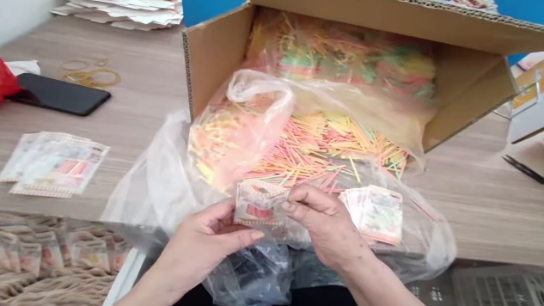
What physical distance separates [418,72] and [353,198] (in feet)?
1.185

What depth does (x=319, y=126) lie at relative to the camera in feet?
1.532

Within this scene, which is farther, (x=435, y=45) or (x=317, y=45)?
(x=435, y=45)

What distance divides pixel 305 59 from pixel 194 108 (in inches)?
8.97

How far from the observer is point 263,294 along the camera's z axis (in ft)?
1.294

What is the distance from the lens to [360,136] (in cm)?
49.8

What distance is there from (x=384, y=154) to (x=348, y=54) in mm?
259

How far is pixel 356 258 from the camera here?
0.286 m

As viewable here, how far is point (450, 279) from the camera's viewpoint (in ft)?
3.541

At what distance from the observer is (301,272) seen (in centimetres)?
48.4

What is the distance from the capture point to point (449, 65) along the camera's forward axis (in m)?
0.486

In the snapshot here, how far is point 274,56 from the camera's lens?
44.3cm

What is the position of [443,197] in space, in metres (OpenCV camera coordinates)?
(0.322, 0.110, 0.495)

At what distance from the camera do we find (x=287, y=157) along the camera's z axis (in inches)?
17.96

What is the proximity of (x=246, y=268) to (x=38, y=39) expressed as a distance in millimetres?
727

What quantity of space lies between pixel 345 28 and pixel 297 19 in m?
0.098

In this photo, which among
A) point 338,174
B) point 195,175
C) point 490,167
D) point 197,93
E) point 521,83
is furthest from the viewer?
point 521,83

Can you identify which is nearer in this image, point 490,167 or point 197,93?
point 197,93

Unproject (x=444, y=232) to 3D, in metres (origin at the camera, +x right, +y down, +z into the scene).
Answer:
(0.278, 0.169, 0.431)

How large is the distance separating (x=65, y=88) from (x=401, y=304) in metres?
0.658

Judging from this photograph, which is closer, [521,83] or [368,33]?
[368,33]

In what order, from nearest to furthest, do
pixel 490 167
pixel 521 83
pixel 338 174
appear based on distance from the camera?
pixel 338 174 < pixel 490 167 < pixel 521 83

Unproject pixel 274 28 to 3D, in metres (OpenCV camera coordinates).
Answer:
(0.004, -0.281, 0.431)
